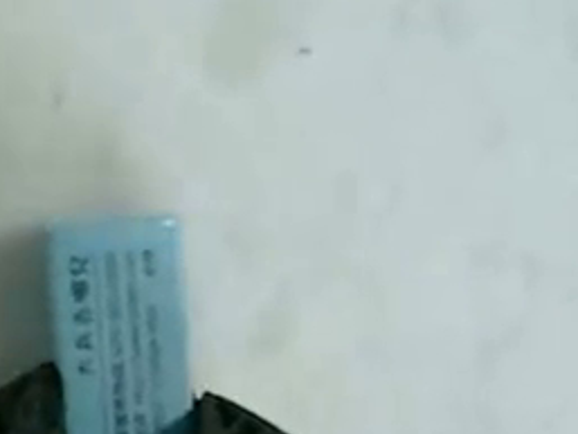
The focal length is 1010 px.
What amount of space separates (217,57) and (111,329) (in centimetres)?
4.0

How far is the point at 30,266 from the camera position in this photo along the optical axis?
130 mm

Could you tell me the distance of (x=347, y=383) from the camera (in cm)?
13.9

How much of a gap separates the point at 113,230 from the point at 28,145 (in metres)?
0.020

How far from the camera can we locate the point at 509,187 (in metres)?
0.145

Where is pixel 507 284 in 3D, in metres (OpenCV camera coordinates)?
(0.030, 0.009, 0.144)

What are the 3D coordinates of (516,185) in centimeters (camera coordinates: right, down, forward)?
(3.1, -0.4, 14.5)

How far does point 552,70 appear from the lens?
0.479 ft

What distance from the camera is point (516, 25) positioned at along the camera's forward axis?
0.145m

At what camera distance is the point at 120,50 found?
0.438 feet

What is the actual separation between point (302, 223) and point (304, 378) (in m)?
0.021

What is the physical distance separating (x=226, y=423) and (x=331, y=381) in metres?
0.022

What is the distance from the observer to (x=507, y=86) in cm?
14.5

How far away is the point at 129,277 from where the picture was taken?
0.121 meters

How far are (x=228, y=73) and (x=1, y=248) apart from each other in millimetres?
38

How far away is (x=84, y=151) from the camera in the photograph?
13.2cm

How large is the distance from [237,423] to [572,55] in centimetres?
7.0

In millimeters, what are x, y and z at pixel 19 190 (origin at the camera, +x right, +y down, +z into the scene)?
(-35, -4, 130)
